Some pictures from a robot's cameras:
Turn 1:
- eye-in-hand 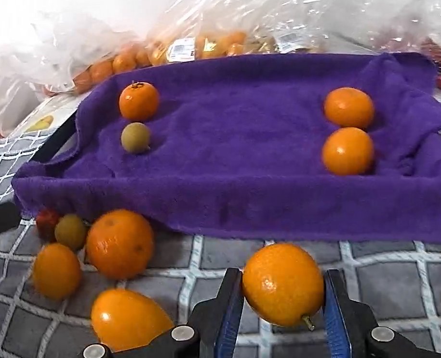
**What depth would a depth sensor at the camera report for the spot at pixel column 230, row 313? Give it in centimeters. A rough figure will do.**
That's 9 cm.

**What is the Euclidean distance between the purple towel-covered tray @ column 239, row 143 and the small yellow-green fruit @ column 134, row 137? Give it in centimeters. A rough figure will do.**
Around 9 cm, point to point.

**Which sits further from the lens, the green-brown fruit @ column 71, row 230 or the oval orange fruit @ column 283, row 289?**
Looks like the green-brown fruit.

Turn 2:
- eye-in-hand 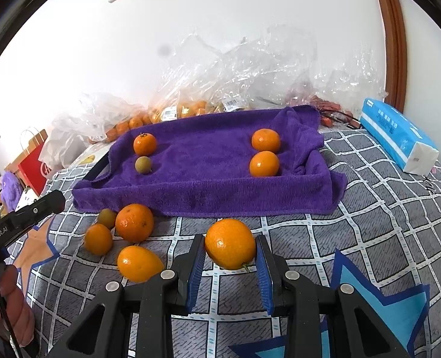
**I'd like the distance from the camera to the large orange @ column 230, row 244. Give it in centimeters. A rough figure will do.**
Looks like 10 cm.

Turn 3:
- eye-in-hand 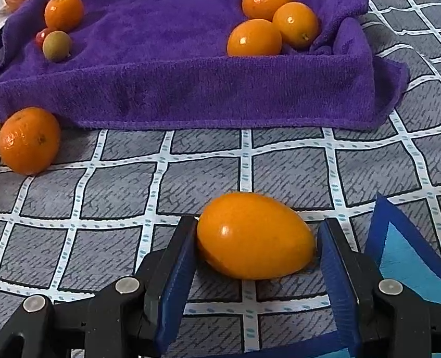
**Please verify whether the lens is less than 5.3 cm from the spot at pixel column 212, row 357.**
nope

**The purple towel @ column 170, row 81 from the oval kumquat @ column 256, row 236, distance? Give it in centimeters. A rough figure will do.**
About 9 cm.

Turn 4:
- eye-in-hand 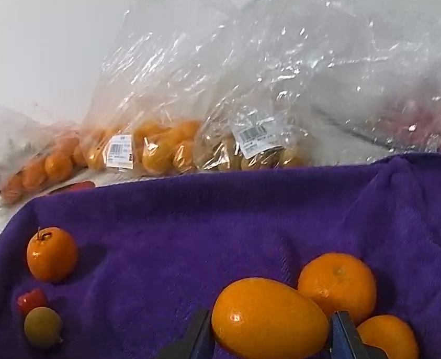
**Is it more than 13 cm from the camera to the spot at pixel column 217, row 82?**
yep

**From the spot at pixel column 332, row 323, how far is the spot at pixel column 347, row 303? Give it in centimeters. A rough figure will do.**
~4 cm

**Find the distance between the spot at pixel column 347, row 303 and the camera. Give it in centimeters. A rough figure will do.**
About 13 cm.

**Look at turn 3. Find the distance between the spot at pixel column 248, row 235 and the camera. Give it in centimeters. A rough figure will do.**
Approximately 10 cm.

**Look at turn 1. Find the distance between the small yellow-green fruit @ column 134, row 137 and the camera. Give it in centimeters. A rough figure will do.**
Its depth is about 24 cm.

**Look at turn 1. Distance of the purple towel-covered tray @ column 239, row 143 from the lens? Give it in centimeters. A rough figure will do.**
Close to 23 cm.

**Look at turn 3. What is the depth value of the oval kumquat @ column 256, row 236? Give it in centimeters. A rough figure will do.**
The depth is 10 cm.

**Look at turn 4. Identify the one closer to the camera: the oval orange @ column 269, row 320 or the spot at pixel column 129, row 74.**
the oval orange @ column 269, row 320

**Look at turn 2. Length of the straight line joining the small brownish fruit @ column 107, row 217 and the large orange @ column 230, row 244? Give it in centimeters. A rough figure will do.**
Just about 16 cm.

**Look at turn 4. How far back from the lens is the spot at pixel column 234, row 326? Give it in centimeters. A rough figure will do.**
Around 9 cm.

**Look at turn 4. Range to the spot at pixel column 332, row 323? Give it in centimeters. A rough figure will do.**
10 cm, roughly.

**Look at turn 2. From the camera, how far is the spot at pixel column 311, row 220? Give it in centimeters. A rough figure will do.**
15 cm or so.

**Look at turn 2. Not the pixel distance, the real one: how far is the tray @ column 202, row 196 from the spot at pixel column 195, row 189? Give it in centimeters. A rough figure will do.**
That's roughly 1 cm.

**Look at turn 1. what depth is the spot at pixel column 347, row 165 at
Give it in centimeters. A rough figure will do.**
About 17 cm from the camera.

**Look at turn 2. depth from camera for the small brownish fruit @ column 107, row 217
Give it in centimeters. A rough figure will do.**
Looks like 18 cm.

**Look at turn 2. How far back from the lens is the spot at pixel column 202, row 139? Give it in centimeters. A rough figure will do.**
It's 32 cm away.

